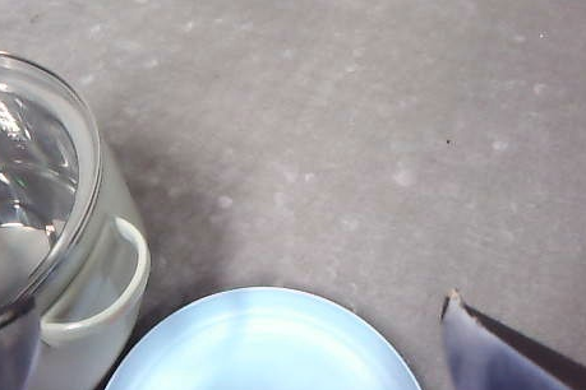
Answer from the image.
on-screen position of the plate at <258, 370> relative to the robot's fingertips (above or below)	below
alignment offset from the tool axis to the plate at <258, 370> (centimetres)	right 1.1 and down 16.7
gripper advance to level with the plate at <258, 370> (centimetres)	19.6
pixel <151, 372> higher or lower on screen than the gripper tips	lower
